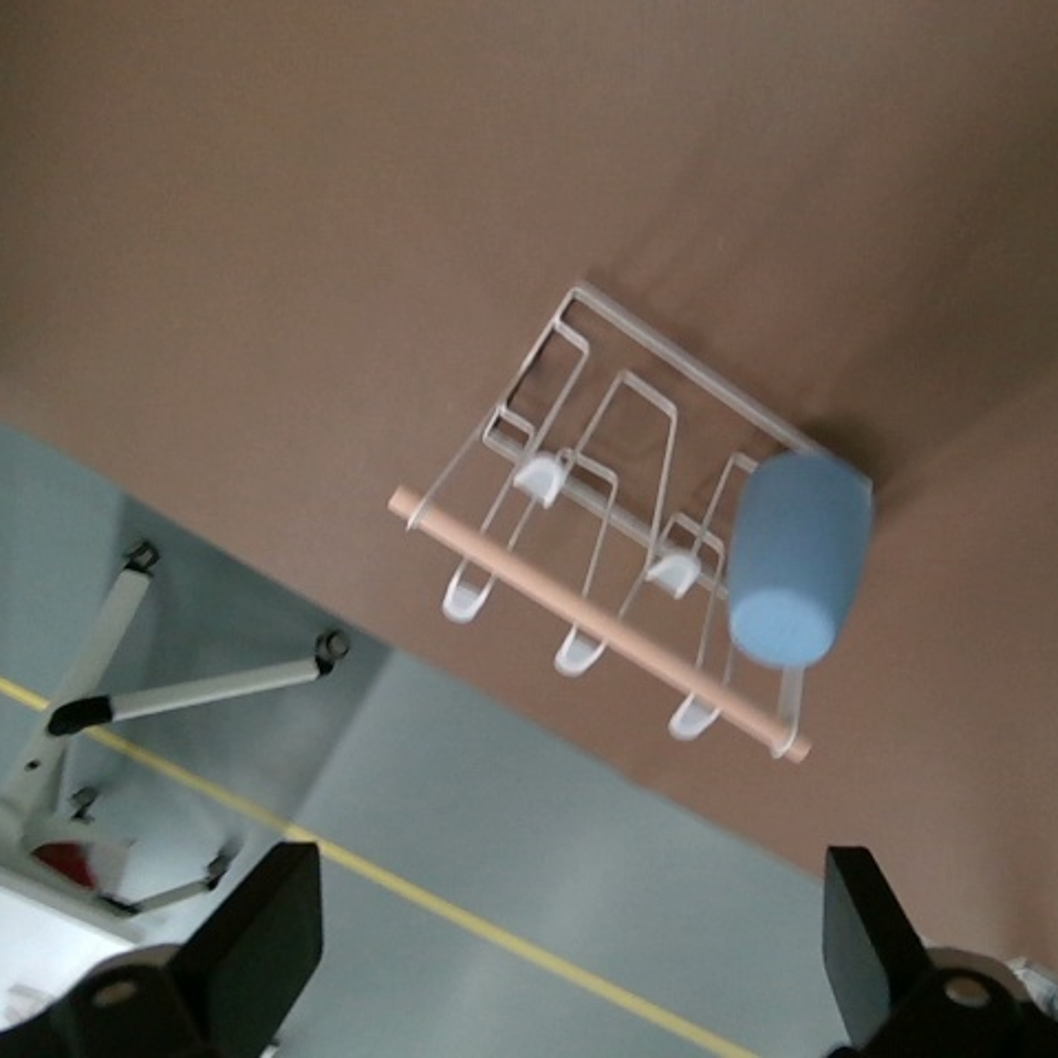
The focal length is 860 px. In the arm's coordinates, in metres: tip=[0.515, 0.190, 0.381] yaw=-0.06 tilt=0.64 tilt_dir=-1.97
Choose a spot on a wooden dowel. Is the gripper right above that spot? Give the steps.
Wooden dowel: at (508, 567)
Going straight down, the gripper lands at: (780, 206)
Offset right in the picture ≈ -0.103 m
Offset up in the picture ≈ -0.123 m
Picture right, in the arm's axes = (cos(yaw), sin(yaw)) = (cos(-0.06), sin(-0.06)) = (0.998, -0.060)
Picture up, in the arm's axes = (-sin(yaw), cos(yaw)) = (0.060, 0.998)
Move = offset right × picture right + offset up × picture up = -0.103 × (0.998, -0.060) + (-0.123) × (0.060, 0.998) = (-0.110, -0.117) m
Target = tip + move = (0.515, 0.190) + (-0.110, -0.117) = (0.405, 0.073) m
Length of the move = √((-0.110)² + (-0.117)²) = 0.161 m
Lined up (within 0.02 m)? 0.161 ≥ 0.02, so no
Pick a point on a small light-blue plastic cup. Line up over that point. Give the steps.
Small light-blue plastic cup: at (803, 530)
Going straight down, the gripper lands at: (780, 206)
Offset right in the picture ≈ 0.035 m
Offset up in the picture ≈ -0.137 m
Picture right, in the arm's axes = (cos(yaw), sin(yaw)) = (cos(-0.06), sin(-0.06)) = (0.998, -0.060)
Picture up, in the arm's axes = (-sin(yaw), cos(yaw)) = (0.060, 0.998)
Move = offset right × picture right + offset up × picture up = 0.035 × (0.998, -0.060) + (-0.137) × (0.060, 0.998) = (0.027, -0.139) m
Target = tip + move = (0.515, 0.190) + (0.027, -0.139) = (0.542, 0.051) m
Length of the move = √(0.027² + (-0.139)²) = 0.142 m
Lined up already (within 0.02 m)? 0.142 ≥ 0.02, so no
